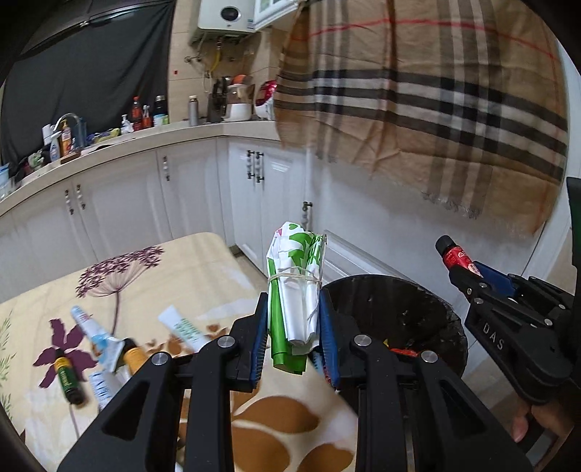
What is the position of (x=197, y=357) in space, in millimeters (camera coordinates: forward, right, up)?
(69, -36, -42)

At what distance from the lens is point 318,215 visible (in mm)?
627

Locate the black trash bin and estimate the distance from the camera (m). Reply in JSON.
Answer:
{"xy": [417, 309], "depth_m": 0.360}

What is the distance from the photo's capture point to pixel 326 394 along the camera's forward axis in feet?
0.488

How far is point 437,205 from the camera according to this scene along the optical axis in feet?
1.128

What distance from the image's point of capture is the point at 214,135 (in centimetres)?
90.7

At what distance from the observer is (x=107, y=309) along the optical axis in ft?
0.654

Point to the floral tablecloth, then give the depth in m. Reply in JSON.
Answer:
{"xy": [283, 425], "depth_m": 0.126}

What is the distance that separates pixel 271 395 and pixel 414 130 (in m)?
0.395

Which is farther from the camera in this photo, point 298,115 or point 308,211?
point 308,211

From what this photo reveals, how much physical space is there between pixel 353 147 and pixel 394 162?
0.296 feet

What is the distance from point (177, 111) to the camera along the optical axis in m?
1.145

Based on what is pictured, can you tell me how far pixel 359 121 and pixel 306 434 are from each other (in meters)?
0.450

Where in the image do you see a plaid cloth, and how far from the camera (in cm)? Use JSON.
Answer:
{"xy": [417, 98], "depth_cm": 25.5}

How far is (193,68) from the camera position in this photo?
1.035 m

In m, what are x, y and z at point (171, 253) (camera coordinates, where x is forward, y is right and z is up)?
(0.305, -0.188, -0.016)

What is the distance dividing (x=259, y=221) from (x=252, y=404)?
84.0 cm

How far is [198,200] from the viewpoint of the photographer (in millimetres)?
1029

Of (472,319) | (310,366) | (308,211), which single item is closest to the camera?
(472,319)

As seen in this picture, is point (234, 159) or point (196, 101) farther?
point (196, 101)
